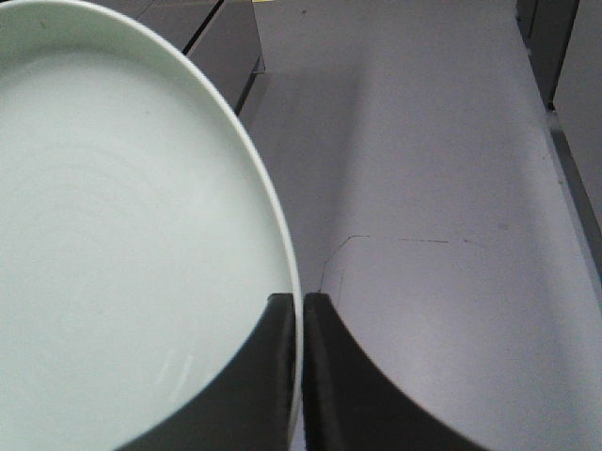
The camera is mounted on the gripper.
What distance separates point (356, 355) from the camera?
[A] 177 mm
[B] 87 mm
B
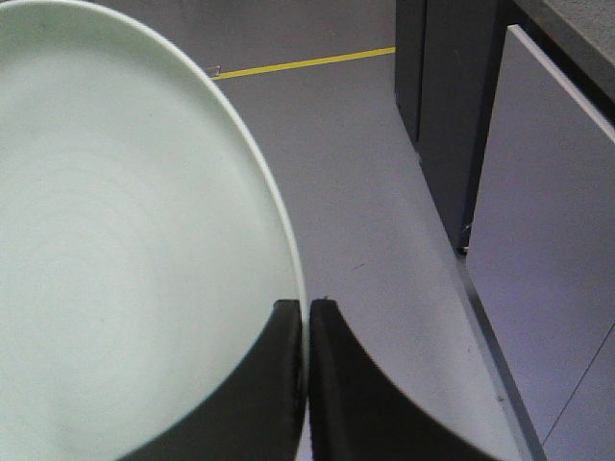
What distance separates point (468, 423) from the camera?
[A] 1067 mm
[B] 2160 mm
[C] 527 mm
A
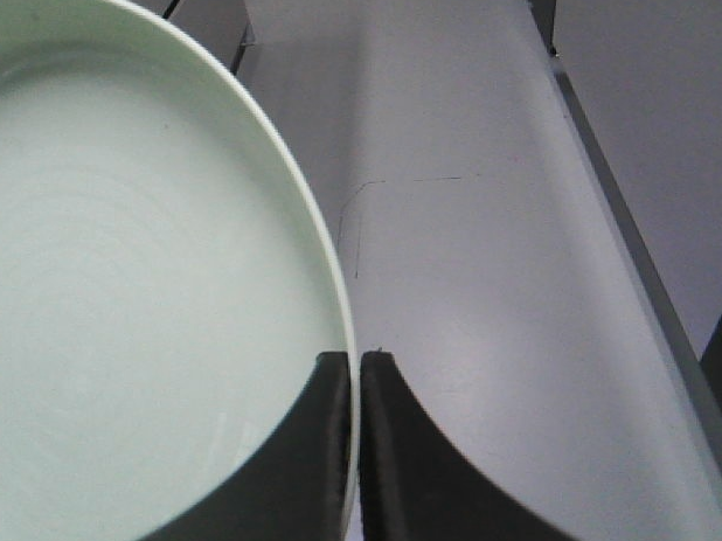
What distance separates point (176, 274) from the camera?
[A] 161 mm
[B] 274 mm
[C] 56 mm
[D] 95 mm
A
